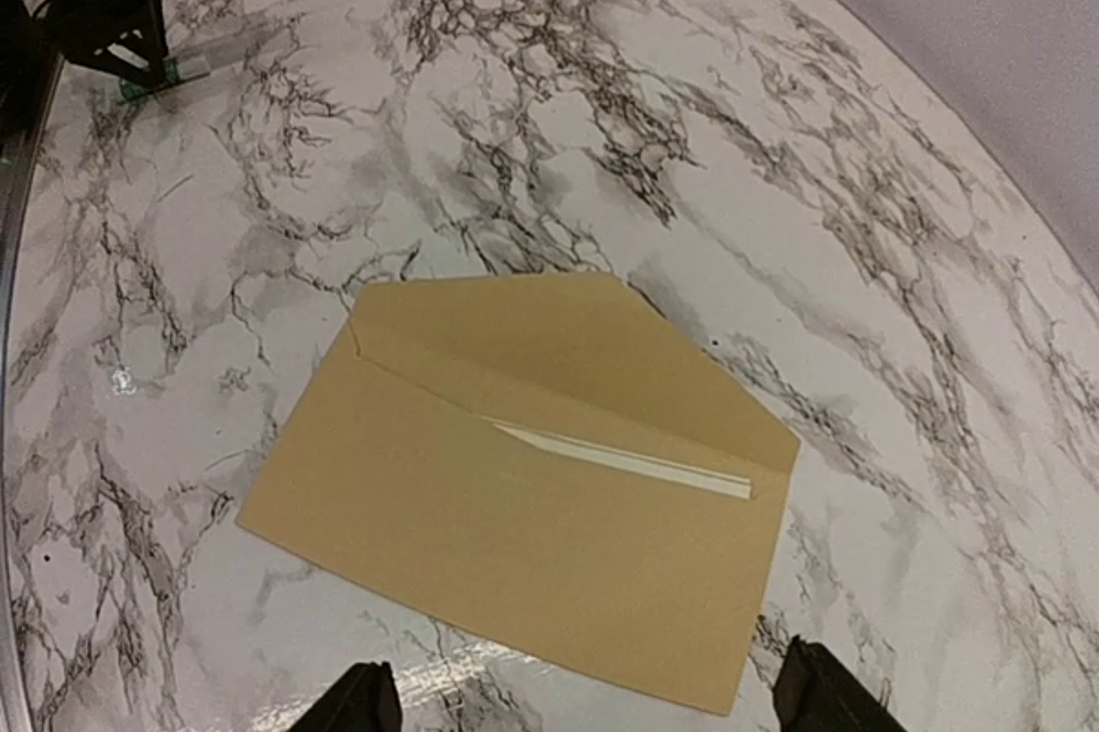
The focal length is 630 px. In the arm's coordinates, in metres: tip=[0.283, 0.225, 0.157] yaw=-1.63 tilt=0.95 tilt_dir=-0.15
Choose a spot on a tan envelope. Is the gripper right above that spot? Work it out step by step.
Tan envelope: pixel (513, 455)
Spot straight below the gripper: (528, 691)
Gap right in the image ≈ -0.008 m
Gap up in the image ≈ 0.098 m
Image right, in the arm's axes = (cos(yaw), sin(yaw)) = (cos(-1.63), sin(-1.63)) = (-0.059, -0.998)
Image up, in the arm's axes = (-sin(yaw), cos(yaw)) = (0.998, -0.059)
Move = gap right × image right + gap up × image up = -0.008 × (-0.059, -0.998) + 0.098 × (0.998, -0.059) = (0.098, 0.002) m
Target = tip + move = (0.283, 0.225) + (0.098, 0.002) = (0.381, 0.227) m
Length of the move = √(0.098² + 0.002²) = 0.098 m
Lined up (within 0.02 m)? 0.098 ≥ 0.02, so no
